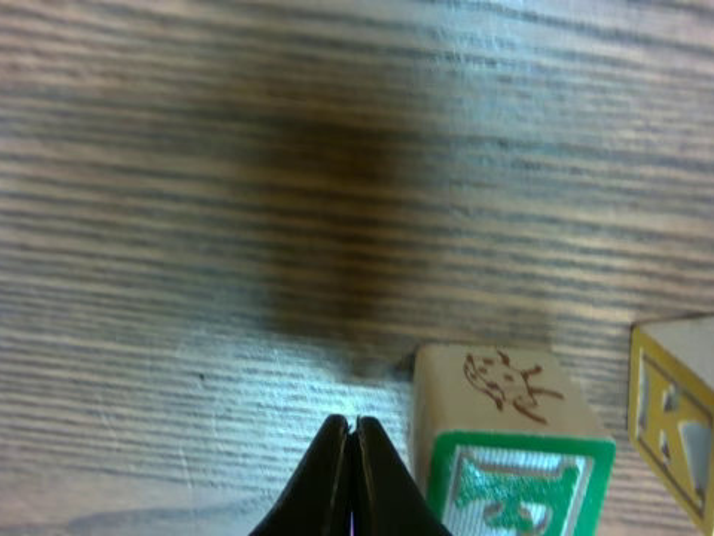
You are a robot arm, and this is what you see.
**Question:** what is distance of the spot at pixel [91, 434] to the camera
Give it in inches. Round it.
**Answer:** 5 in.

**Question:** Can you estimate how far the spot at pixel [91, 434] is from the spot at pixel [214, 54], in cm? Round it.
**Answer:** 9 cm.

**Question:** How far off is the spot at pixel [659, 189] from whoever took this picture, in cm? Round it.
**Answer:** 9 cm.

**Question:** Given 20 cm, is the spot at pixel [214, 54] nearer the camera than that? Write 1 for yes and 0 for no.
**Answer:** 1

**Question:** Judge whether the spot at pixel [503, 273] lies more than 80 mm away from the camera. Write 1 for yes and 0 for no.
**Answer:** 1

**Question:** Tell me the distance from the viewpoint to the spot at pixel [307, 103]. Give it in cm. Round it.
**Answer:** 9 cm.

